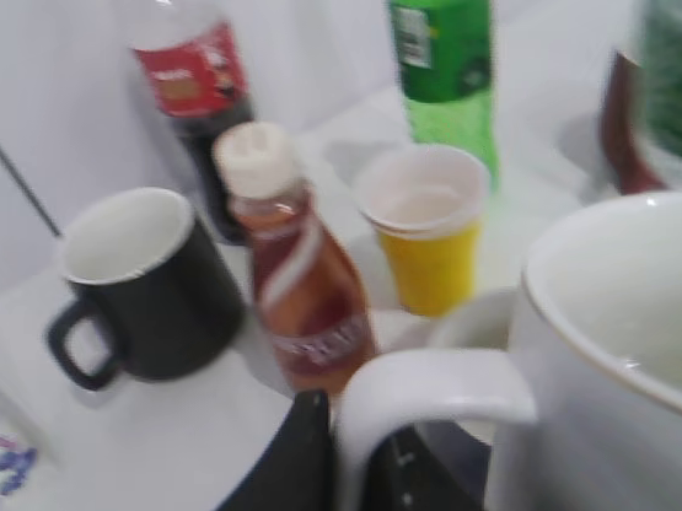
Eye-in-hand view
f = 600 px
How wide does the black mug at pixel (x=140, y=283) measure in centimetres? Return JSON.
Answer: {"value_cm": 10.5}
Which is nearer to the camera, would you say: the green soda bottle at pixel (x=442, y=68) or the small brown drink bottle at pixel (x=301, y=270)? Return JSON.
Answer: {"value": "small brown drink bottle"}
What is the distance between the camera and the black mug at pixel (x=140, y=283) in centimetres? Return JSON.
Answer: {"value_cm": 32.4}
